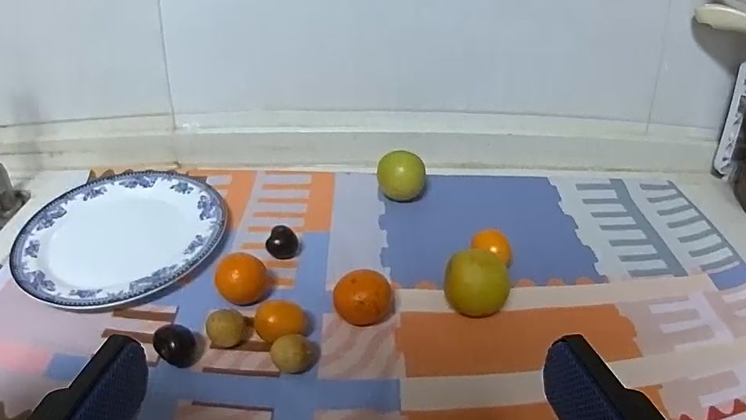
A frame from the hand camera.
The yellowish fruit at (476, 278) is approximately 0.05 m in width.
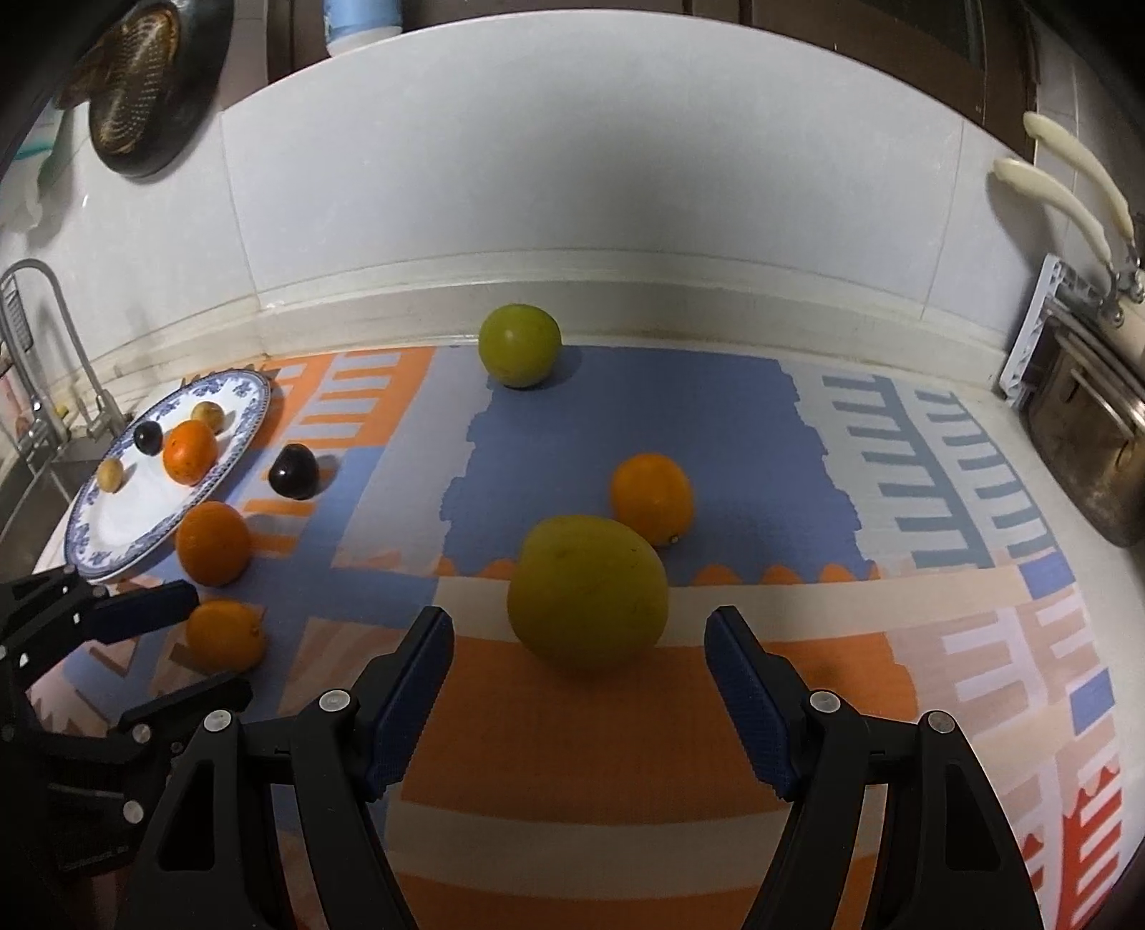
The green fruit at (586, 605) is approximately 0.05 m in width.
